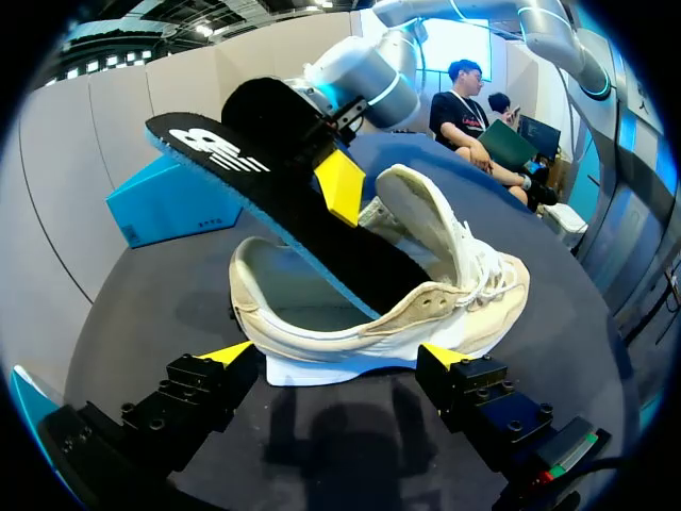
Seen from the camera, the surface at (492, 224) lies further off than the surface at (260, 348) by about 7.4 in.
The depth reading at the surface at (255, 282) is 5.4 in.
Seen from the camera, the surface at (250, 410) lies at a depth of 6.2 in.
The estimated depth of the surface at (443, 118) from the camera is 40.1 in.
